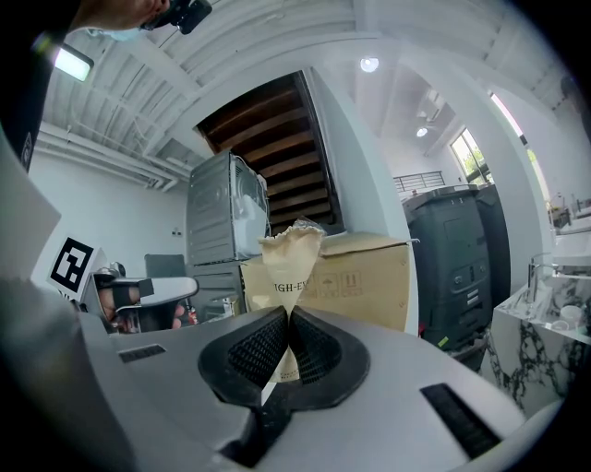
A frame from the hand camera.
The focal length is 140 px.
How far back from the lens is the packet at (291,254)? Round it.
10 cm
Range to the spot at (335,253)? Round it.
34 cm
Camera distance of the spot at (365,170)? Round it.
63 cm
